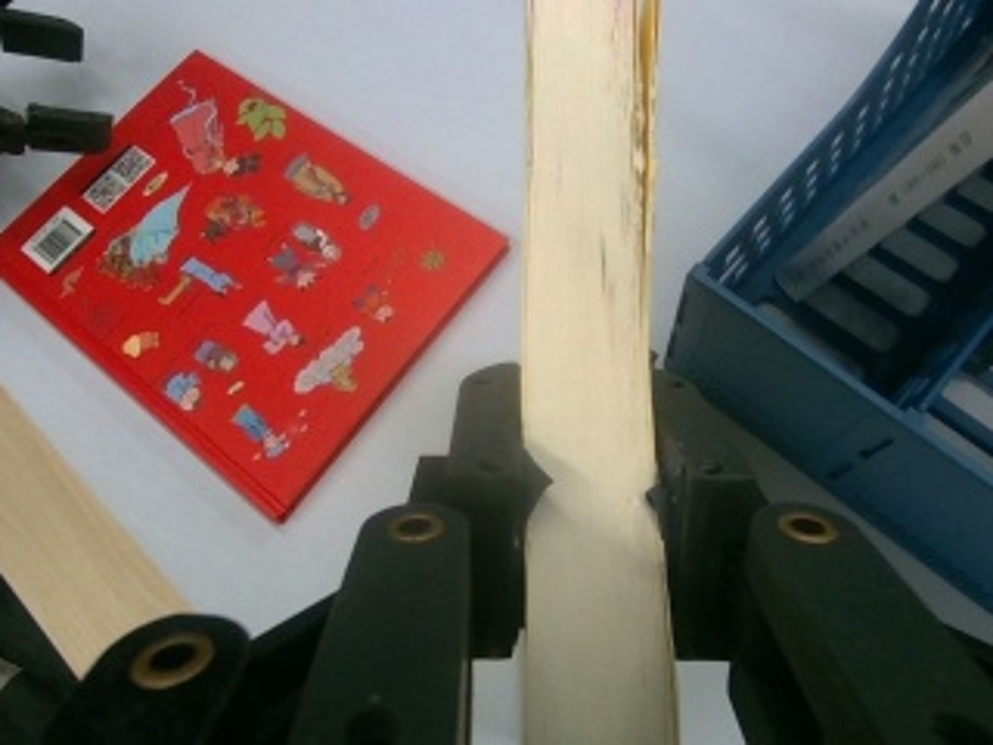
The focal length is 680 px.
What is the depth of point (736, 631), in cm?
7.5
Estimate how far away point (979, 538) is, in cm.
22.6
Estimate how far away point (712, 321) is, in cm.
24.7
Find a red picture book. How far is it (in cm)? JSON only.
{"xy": [231, 256], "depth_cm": 35.4}
